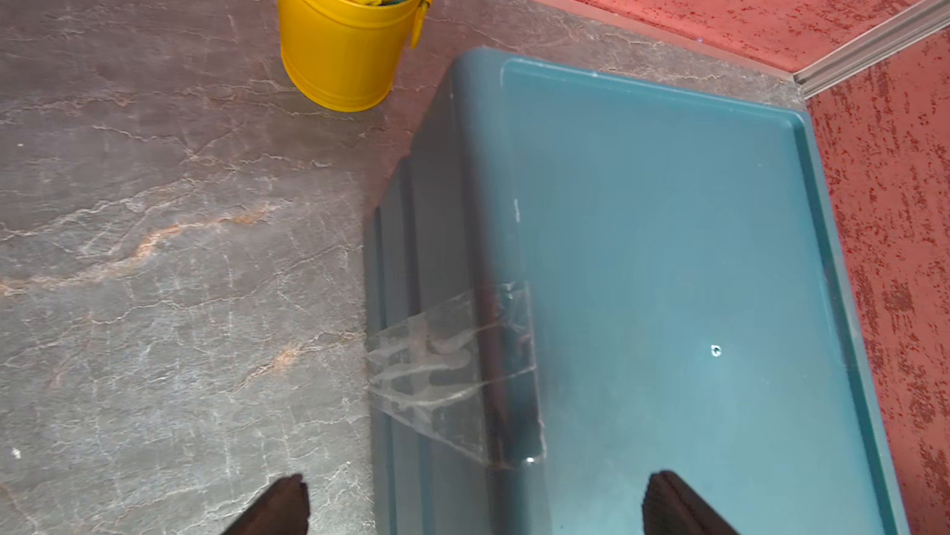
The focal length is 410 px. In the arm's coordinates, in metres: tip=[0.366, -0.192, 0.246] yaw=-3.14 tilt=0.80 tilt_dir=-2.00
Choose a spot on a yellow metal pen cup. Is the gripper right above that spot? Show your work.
Yellow metal pen cup: at (343, 40)
Spot straight below the gripper: (350, 409)
Gap right in the picture: about -0.030 m
Gap up in the picture: about 0.222 m
Picture right, in the arm's axes = (cos(yaw), sin(yaw)) = (cos(-3.14), sin(-3.14)) = (-1.000, -0.002)
Picture up, in the arm's axes = (-sin(yaw), cos(yaw)) = (0.002, -1.000)
Move = gap right * picture right + gap up * picture up = -0.030 * (-1.000, -0.002) + 0.222 * (0.002, -1.000) = (0.030, -0.222) m
Goal = tip + move = (0.366, -0.192) + (0.030, -0.222) = (0.396, -0.414) m
Distance to move = sqrt(0.030^2 + (-0.222)^2) = 0.224 m
Lined up (within 0.02 m)? 0.224 >= 0.02, so no
